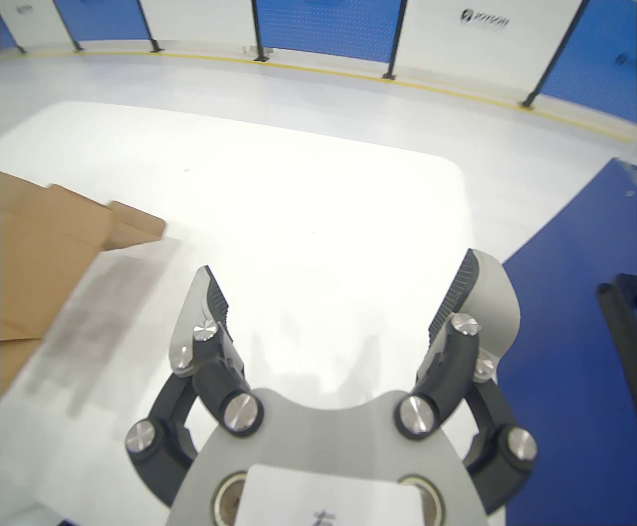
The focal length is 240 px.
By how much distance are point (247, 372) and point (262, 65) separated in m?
3.560

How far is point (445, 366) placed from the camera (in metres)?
0.071

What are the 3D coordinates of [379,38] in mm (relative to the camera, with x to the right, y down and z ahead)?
(487, -2223, 2395)

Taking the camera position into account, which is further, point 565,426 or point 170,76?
point 170,76

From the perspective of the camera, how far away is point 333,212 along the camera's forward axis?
36.0cm

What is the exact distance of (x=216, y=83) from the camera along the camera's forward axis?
2.417m

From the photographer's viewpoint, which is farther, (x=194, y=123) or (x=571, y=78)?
(x=571, y=78)

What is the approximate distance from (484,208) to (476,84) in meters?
1.839

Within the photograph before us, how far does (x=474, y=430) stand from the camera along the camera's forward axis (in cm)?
20.7

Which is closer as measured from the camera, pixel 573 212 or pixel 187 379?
pixel 187 379

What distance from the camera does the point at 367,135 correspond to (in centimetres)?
192.5

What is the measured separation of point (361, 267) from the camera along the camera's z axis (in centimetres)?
30.5

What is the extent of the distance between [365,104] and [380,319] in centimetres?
249.2

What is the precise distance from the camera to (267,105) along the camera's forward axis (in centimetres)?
215.8

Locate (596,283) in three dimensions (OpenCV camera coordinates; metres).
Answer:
(0.252, 0.029, 0.219)

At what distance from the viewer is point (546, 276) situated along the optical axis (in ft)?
0.917

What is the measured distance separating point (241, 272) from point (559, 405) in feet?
1.109

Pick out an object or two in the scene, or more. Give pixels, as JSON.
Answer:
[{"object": "carton", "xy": [54, 249]}]
